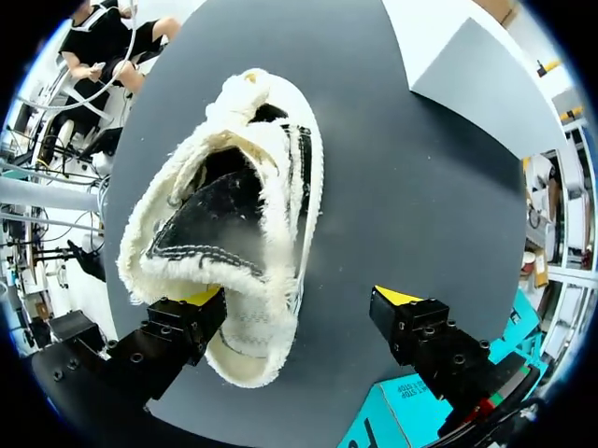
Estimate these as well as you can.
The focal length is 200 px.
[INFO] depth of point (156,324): 6 cm.
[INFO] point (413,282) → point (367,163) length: 13 cm.
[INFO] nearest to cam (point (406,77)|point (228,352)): Point (228,352).
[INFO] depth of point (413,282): 17 cm.
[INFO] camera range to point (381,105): 17 cm.
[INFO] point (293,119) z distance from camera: 12 cm.
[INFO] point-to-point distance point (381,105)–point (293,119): 12 cm.
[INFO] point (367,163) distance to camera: 17 cm.
